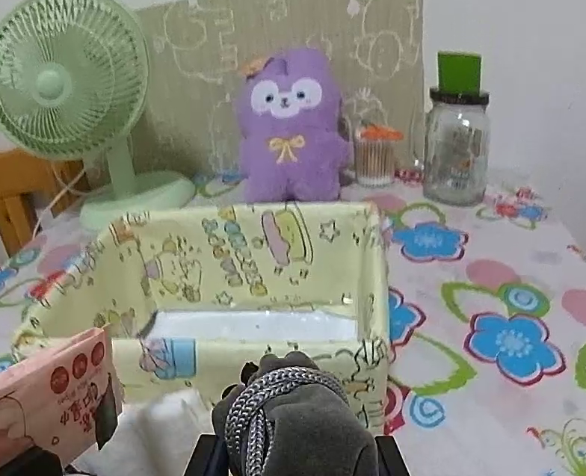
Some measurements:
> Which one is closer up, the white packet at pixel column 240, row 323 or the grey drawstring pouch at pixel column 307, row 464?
grey drawstring pouch
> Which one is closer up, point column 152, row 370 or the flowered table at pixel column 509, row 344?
point column 152, row 370
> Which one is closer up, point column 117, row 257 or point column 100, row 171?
point column 117, row 257
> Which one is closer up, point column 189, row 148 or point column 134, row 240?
point column 134, row 240
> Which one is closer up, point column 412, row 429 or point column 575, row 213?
point column 412, row 429
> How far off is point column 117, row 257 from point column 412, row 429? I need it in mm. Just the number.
240
